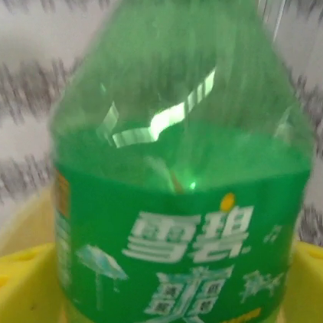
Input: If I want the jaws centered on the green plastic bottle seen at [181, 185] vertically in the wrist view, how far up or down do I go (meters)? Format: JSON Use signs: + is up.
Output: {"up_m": 0.039}
